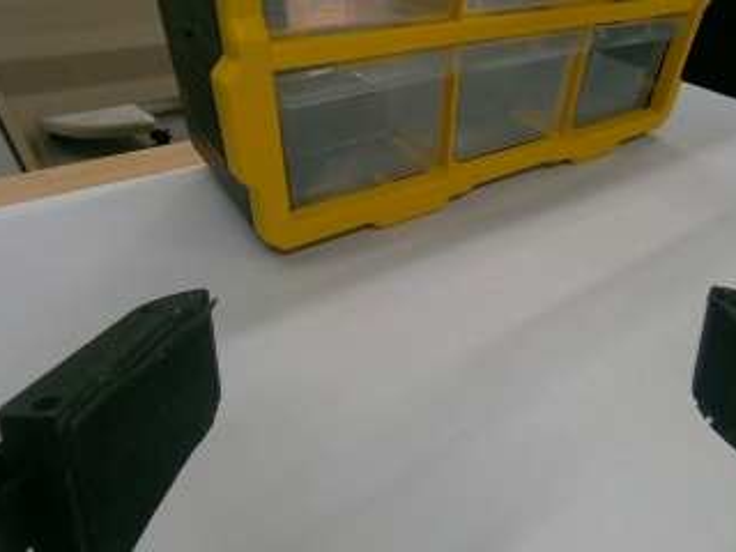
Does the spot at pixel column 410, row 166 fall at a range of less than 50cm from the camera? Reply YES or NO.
YES
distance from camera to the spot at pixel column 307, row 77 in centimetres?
25.2cm
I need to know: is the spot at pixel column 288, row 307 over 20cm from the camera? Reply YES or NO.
YES
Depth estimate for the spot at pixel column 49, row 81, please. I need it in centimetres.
115.6cm
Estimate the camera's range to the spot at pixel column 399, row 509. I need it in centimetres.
18.5cm
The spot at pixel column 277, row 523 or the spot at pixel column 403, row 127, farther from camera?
The spot at pixel column 403, row 127
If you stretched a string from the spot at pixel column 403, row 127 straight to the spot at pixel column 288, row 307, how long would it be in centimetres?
13.3cm
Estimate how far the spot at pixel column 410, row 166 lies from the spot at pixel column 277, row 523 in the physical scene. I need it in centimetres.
22.9cm
